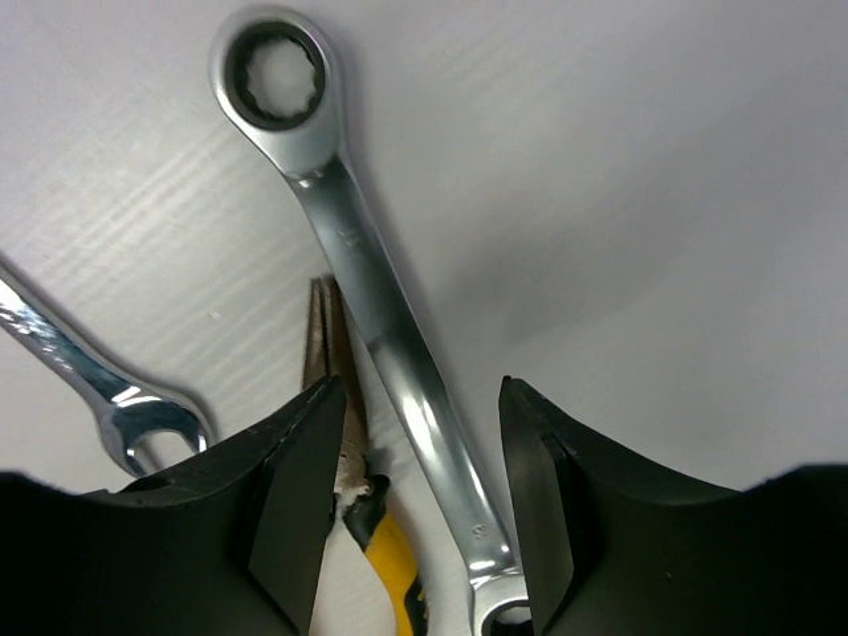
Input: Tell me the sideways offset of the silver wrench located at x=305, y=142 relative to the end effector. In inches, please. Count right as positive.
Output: -1.2
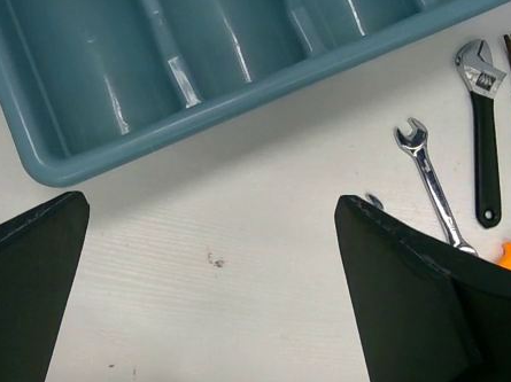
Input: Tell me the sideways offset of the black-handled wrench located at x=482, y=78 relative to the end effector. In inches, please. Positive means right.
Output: 10.3
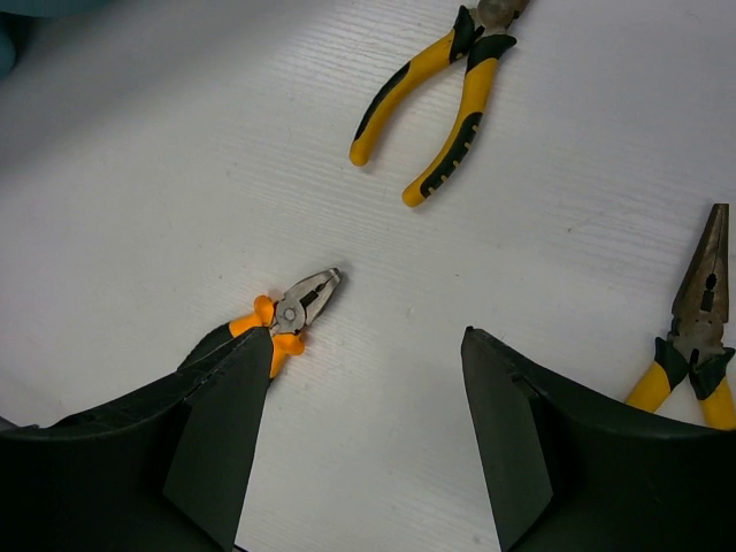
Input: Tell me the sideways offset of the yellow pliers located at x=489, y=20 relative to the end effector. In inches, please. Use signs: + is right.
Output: 2.4
